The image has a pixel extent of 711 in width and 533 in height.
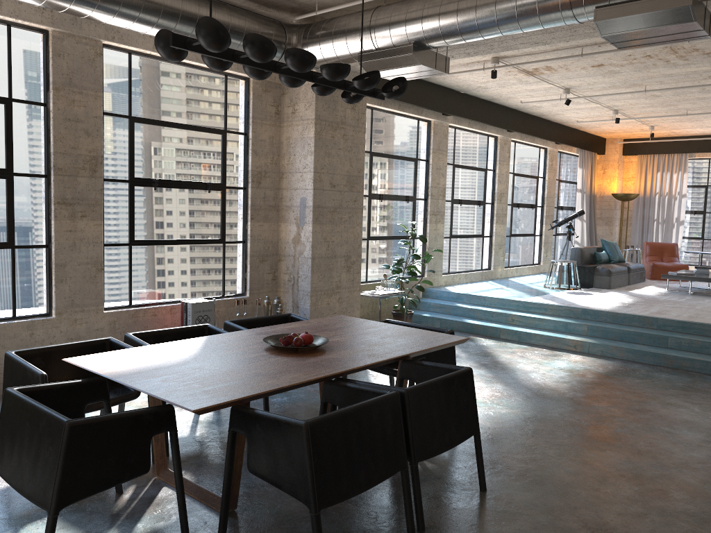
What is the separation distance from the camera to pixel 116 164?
597cm

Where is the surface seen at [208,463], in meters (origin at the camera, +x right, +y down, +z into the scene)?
(-0.95, 1.28, 4.00)

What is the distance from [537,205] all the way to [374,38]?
8.32 metres

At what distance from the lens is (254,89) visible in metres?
7.08

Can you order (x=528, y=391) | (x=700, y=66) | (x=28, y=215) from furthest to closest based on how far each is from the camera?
(x=700, y=66) → (x=528, y=391) → (x=28, y=215)

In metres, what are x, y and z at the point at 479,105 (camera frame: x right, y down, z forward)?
(2.11, -2.74, 10.50)

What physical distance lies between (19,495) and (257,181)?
4.45 m

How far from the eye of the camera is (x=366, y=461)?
9.70 ft

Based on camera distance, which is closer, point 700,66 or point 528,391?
point 528,391

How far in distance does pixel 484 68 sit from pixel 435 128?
1.93 metres

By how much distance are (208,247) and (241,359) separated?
340cm

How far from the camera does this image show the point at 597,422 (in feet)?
16.5

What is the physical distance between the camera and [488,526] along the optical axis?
3.31 meters

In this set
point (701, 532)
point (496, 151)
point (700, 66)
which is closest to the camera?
point (701, 532)

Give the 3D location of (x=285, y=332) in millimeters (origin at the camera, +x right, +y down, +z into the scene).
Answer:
(-519, 488, 4530)

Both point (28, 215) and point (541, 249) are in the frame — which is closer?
point (28, 215)

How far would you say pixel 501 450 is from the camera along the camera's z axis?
439cm

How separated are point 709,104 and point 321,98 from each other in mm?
7277

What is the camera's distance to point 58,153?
548 centimetres

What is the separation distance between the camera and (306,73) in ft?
13.0

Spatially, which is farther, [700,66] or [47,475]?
[700,66]

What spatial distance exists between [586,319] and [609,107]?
4.70 metres

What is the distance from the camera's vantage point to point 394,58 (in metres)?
5.81
